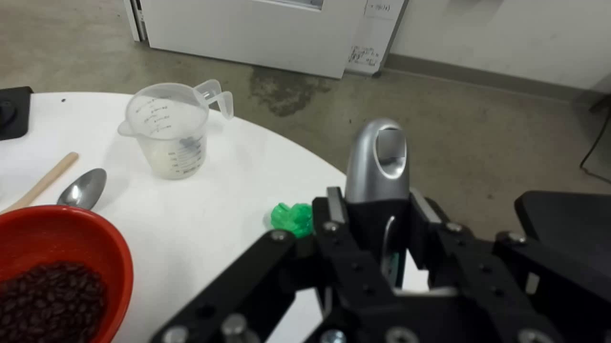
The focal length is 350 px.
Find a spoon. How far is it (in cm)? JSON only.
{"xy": [81, 194], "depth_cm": 38.4}
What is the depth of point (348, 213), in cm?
15.2
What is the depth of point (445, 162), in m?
1.637
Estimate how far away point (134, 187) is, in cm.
42.4
